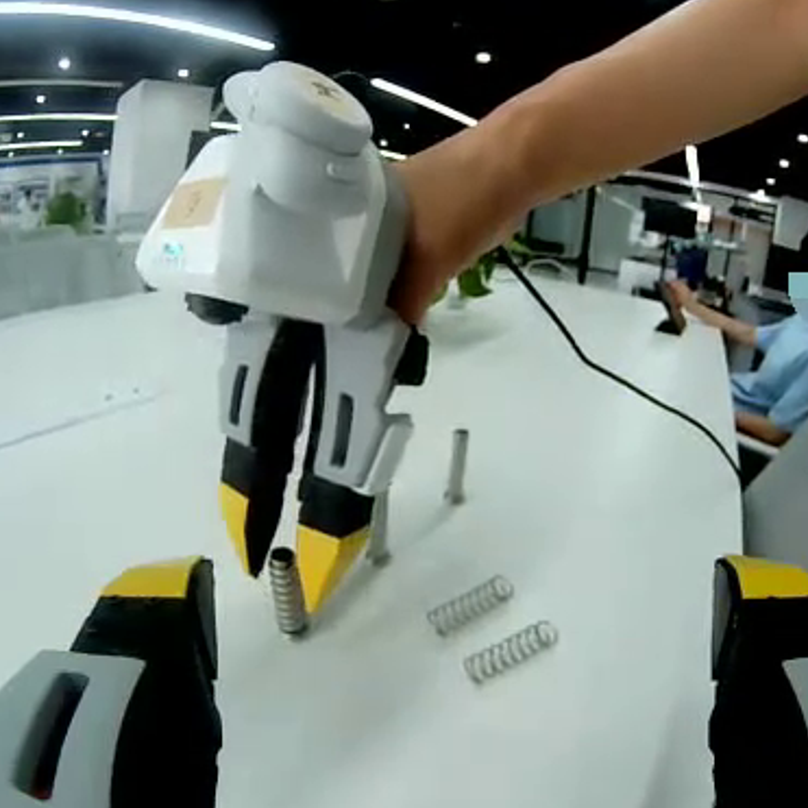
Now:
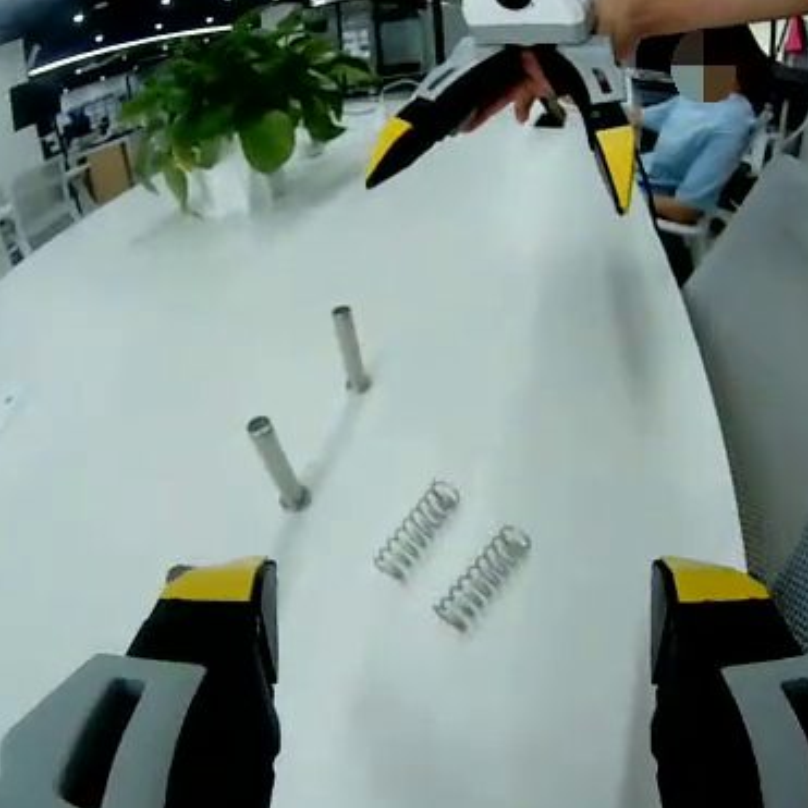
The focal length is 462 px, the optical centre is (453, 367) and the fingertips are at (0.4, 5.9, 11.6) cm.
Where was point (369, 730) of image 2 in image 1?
[377, 736]
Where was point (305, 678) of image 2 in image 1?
[337, 695]
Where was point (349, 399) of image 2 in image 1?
[443, 505]
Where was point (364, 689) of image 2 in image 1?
[389, 712]
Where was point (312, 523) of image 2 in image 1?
[386, 578]
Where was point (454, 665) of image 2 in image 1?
[470, 710]
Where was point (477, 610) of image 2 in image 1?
[497, 674]
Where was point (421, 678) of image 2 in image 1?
[441, 713]
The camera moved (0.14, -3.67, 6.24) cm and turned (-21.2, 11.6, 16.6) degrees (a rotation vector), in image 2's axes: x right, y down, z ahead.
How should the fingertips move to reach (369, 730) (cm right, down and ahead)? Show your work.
Match in image 1: (377, 736)
Lens distortion: large, but it mostly cancels out here
With the camera's turn undone = (377, 736) rotated by (21.2, -11.6, -16.6) degrees = (372, 537)
Parallax in y = 537 − 730 = -193 px
Pixels from centre = 537 − 367 = 170 px
Depth = (focal length × move down − pixels from centre × move ahead) ÷ parallax = (462 × (-3.67) − 170 × 6.24) ÷ (-193) = (-1695.54 − 1060.8) ÷ (-193) = -2756.34 ÷ (-193) = 14.3 cm
Right of the camera ≈ -3.5 cm
Down from the camera ≈ 14.9 cm
From the fingertips = (right, down, depth) − fingertips = (-3.5, 14.9, 14.3) − (0.4, 5.9, 11.6) = (-3.9, 9.0, 2.7) cm
Between the fingers? no
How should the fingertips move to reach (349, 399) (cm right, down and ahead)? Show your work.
Match in image 1: (443, 505)
Lens distortion: too large to triangulate
Depth by eye ≈ 29.0 cm
Right of the camera ≈ -6.7 cm
Down from the camera ≈ 2.1 cm
From the fingertips = (right, down, depth) − fingertips = (-6.7, 2.1, 29.0) − (0.4, 5.9, 11.6) = (-7.1, -3.8, 17.4) cm
Between the fingers? no
